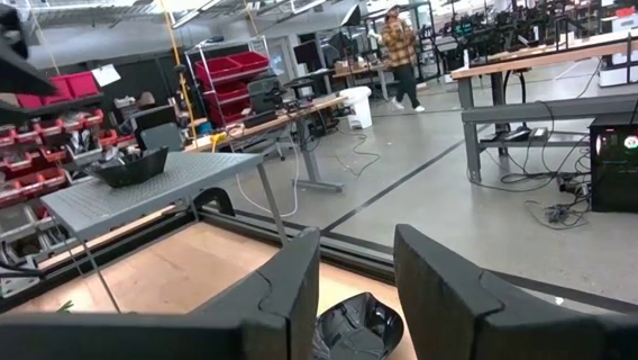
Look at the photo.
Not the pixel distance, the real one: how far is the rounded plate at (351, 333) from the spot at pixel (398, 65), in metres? 4.86
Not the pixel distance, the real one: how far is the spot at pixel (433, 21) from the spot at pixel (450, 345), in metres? 5.32
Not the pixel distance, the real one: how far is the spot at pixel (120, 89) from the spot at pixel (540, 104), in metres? 4.10
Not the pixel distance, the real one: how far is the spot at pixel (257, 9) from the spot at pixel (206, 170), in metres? 4.86
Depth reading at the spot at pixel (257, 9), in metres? 4.74
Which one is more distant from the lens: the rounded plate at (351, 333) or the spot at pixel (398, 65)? spot at pixel (398, 65)
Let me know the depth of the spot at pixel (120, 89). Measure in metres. 4.07
